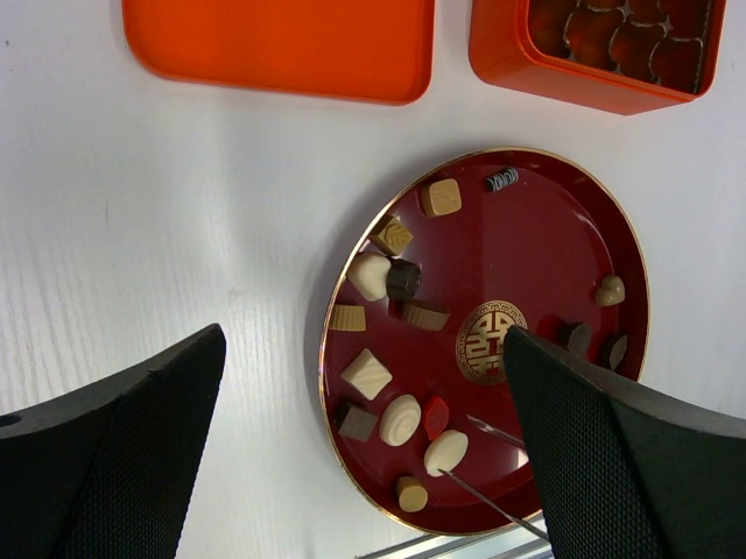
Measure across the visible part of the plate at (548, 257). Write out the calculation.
Real size ≈ 29.3 cm
Edge pixels: (360, 491), (595, 181)
Size in pixels = √((595 - 360)² + (491 - 181)²) = 389 px
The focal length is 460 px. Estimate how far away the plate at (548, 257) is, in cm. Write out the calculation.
Depth = focal length × real size / size in pixels = 460 × 29.3 / 389 = 34.6 cm
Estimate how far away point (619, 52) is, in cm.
33.2
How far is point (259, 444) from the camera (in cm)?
31.0
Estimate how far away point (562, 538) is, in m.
0.108
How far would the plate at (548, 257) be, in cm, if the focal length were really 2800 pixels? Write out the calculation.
Depth = focal length × real size / size in pixels = 2800 × 29.3 / 389 = 210.9 cm
